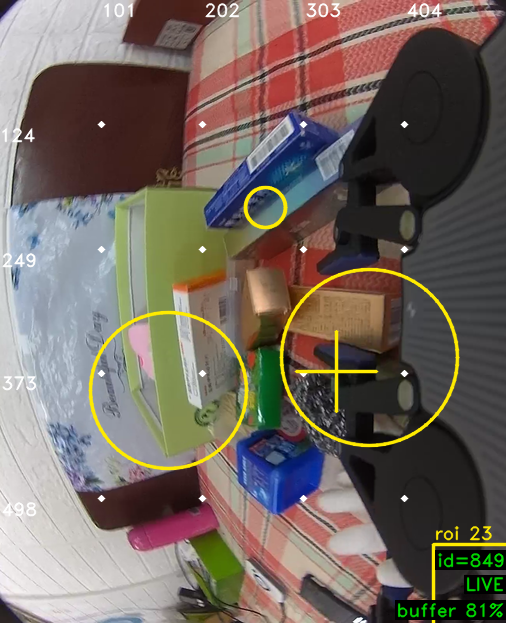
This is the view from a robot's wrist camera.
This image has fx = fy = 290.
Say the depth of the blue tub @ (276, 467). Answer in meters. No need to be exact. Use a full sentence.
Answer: The blue tub @ (276, 467) is at a depth of 0.19 meters.
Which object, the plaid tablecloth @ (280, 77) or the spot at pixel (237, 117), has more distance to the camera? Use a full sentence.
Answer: Checking the plaid tablecloth @ (280, 77) against the spot at pixel (237, 117), the farther from the camera turns out to be the spot at pixel (237, 117).
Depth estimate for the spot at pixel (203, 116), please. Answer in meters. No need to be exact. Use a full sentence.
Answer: The range from the camera to the spot at pixel (203, 116) is 0.28 meters.
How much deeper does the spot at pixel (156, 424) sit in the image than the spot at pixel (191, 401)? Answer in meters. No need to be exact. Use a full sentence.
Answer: The spot at pixel (156, 424) sits deeper in the scene than the spot at pixel (191, 401), by 0.08 meters.
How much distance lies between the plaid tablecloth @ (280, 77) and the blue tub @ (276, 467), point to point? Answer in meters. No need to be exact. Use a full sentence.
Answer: The direct distance between the plaid tablecloth @ (280, 77) and the blue tub @ (276, 467) works out to 0.31 meters.
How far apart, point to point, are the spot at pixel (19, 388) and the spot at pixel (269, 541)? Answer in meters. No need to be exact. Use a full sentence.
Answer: The distance from the spot at pixel (19, 388) to the spot at pixel (269, 541) is 0.43 meters.
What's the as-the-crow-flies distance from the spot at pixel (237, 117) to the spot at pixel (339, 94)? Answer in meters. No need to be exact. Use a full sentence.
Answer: The real-world distance between the spot at pixel (237, 117) and the spot at pixel (339, 94) is approximately 0.12 meters.
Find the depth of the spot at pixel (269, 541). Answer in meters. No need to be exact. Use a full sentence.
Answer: The camera depth at the spot at pixel (269, 541) is 0.31 meters.
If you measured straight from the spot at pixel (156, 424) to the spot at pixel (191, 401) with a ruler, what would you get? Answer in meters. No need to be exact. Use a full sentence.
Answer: The spot at pixel (191, 401) lies at a distance from the spot at pixel (156, 424) of about 0.12 meters.
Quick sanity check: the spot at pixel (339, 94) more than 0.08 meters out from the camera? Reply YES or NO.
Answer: YES
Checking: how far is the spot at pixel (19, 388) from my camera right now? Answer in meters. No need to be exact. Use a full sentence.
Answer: Relative to the camera, the spot at pixel (19, 388) sits at a depth of 0.32 meters.
